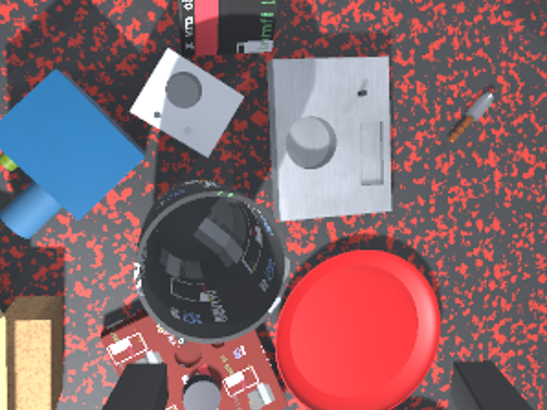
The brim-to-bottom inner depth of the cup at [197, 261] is 13.5 cm.
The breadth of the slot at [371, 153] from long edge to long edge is 2.1 cm.
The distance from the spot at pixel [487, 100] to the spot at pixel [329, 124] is 15.5 cm.
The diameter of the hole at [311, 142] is 4.4 cm.
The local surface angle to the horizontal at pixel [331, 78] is 0°.
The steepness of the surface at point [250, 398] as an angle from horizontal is 0°.
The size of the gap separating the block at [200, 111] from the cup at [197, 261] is 1.6 cm.
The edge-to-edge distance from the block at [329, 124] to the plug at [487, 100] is 6.5 cm.
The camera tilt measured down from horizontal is 74°.
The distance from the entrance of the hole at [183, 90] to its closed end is 3.1 cm.
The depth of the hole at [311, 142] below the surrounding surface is 1.7 cm.
